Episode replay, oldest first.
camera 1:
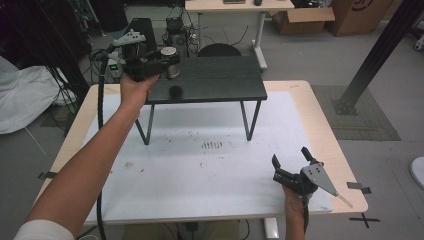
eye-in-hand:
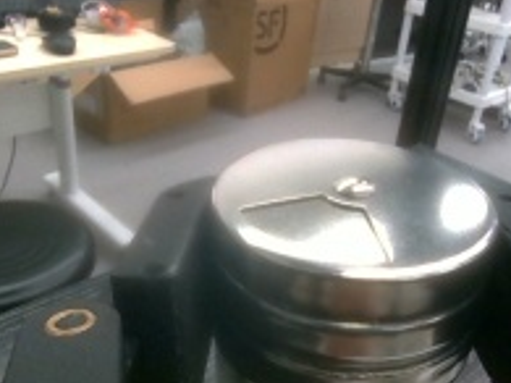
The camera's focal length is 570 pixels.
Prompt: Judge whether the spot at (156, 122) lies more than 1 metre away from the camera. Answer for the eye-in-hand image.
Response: yes

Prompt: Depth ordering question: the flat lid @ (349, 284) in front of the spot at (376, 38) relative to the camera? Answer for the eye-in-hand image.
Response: yes

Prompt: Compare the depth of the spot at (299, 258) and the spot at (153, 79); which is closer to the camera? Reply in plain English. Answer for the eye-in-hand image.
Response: That would be the spot at (299, 258).

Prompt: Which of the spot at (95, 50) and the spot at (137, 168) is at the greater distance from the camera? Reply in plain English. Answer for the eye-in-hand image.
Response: The spot at (137, 168) is deeper.

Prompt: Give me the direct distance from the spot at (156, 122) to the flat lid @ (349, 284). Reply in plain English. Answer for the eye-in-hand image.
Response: Just about 2.40 metres.

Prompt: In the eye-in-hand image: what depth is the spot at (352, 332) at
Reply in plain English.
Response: Looks like 0.07 metres.

